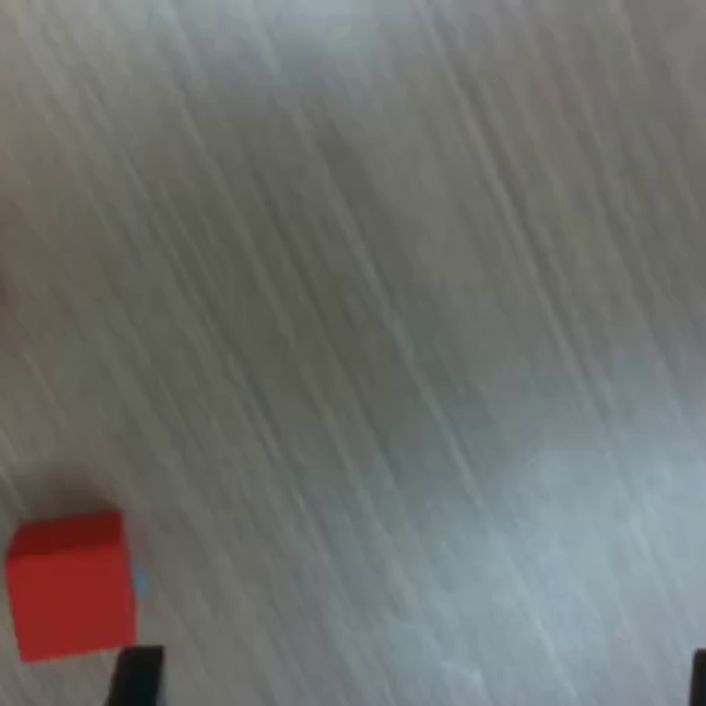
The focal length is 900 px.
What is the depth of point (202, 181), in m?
0.21
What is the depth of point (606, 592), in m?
0.24
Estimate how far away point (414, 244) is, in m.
0.22
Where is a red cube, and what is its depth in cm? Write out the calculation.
Pixel: (69, 581)
Opposite edges: (61, 519), (80, 653)
Size in the image = √((80 − 61)² + (653 − 519)²) = 135 px
Physical size ≈ 3.2 cm
Depth = focal length × physical size ÷ size in the image = 900 × 3.2 ÷ 135 = 21.3 cm
